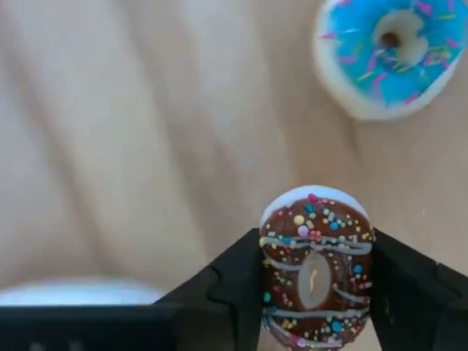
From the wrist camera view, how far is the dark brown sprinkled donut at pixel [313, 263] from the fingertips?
It's 27 mm.
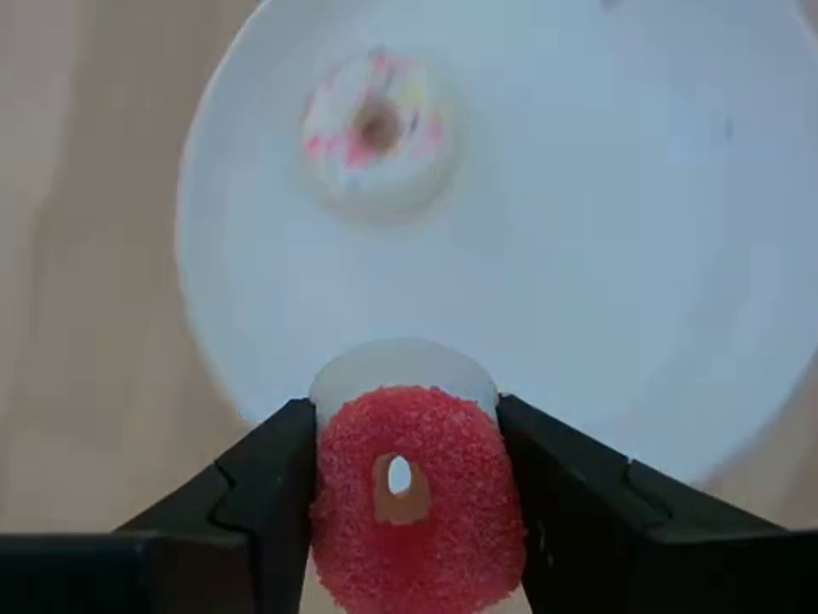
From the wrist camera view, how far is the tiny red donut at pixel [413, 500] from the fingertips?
It's 28 mm.
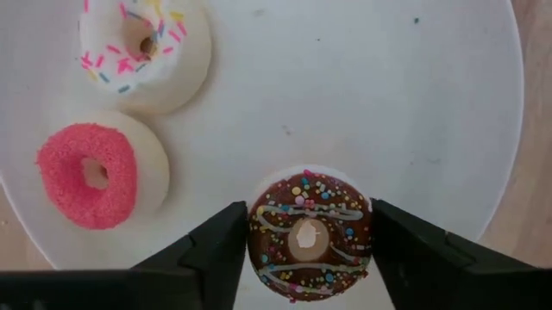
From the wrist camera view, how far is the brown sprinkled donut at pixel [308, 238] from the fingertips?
It's 18 mm.
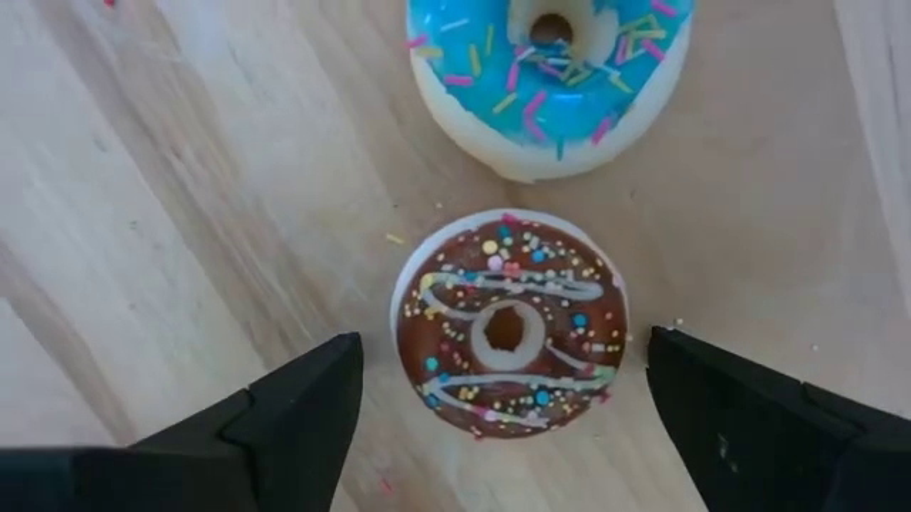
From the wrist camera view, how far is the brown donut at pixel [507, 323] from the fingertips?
It's 17 mm.
